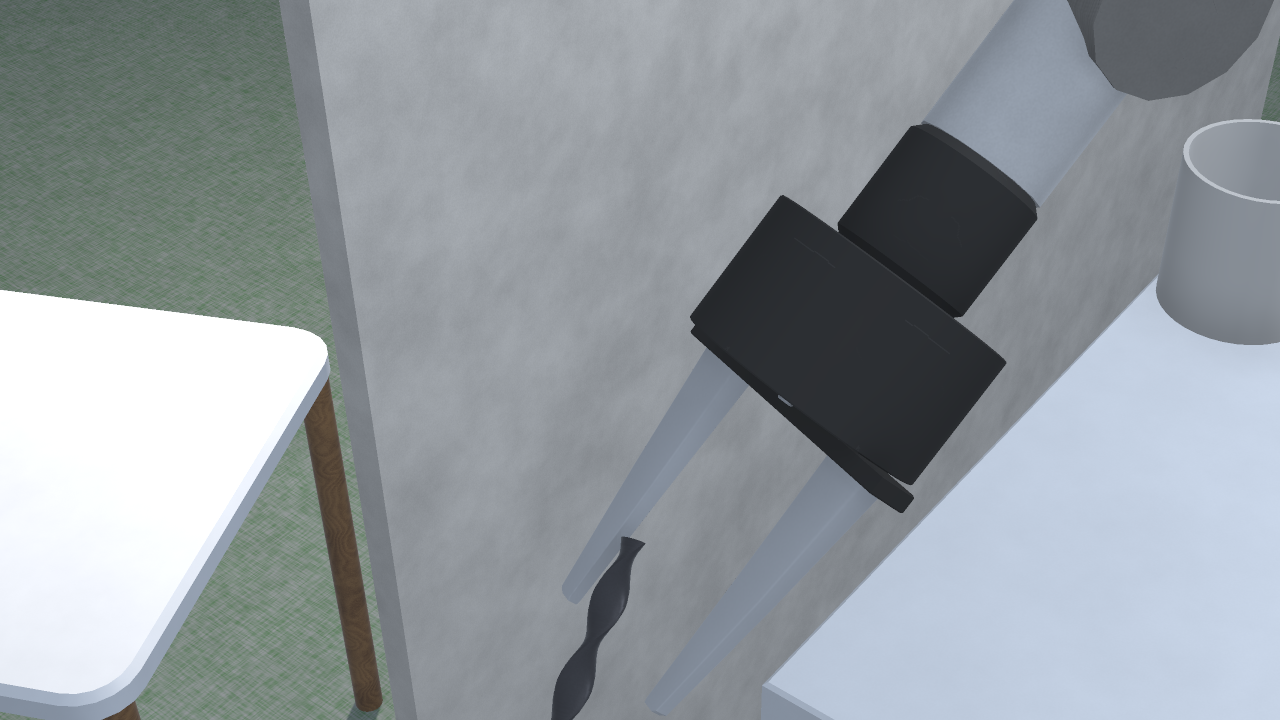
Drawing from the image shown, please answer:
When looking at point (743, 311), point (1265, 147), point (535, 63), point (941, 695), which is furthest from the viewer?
point (1265, 147)

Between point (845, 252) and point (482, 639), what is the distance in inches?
24.83

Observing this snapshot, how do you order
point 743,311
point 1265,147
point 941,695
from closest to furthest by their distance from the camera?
point 743,311 → point 941,695 → point 1265,147

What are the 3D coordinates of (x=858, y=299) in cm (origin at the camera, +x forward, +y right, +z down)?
(46.5, 5.8, -1.6)

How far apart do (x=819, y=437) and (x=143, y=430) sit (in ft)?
3.426

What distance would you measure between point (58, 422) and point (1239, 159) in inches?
37.13

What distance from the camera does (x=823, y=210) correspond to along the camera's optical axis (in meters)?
1.189

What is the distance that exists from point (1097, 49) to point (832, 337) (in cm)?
10.6

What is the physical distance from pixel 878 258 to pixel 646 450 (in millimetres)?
102

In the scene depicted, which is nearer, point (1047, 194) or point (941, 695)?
point (1047, 194)

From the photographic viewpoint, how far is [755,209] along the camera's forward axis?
1114 millimetres

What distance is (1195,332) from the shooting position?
99.5cm

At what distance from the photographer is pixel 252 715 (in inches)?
70.09

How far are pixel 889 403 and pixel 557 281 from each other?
513 millimetres

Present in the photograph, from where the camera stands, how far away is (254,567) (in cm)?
194.9

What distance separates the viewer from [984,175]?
47.8 cm

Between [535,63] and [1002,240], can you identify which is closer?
[1002,240]

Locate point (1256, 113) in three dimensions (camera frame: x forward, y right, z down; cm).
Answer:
(192.7, 68.1, -27.2)

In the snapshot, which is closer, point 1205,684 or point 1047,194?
point 1047,194

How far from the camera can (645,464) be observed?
1.768 feet

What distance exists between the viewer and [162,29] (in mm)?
2977

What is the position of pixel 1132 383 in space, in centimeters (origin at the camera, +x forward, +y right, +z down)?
(96.1, 27.1, 1.3)

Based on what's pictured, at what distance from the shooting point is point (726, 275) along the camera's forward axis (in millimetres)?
496
